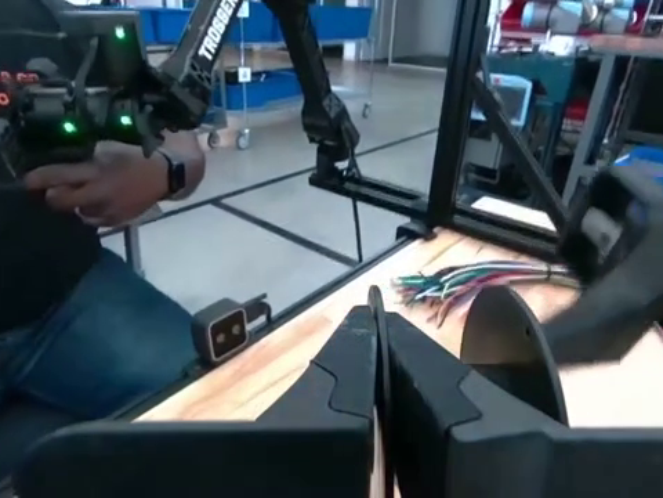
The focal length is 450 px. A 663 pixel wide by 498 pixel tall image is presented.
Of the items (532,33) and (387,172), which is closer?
(532,33)

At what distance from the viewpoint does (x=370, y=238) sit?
232.8cm

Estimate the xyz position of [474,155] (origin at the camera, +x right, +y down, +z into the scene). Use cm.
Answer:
(85.9, -56.0, 267.8)

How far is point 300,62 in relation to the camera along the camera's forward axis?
0.737m

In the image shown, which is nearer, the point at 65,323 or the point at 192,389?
the point at 192,389

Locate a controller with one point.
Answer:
[86,126]

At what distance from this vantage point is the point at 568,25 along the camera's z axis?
2.097 m

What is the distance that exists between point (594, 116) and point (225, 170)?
7.766 feet

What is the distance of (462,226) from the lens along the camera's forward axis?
70.3cm

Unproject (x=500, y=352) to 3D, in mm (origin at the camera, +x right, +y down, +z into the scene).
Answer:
(52, 31, 136)

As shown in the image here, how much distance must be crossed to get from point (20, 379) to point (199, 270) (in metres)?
1.375

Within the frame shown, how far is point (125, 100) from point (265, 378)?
28.3 cm

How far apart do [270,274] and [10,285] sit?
138.2cm

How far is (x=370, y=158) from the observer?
365.9 cm

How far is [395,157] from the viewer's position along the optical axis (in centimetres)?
367.6

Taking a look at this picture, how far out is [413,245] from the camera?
66.4cm

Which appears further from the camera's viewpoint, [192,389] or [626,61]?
[626,61]

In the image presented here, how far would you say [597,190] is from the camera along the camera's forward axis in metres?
0.199
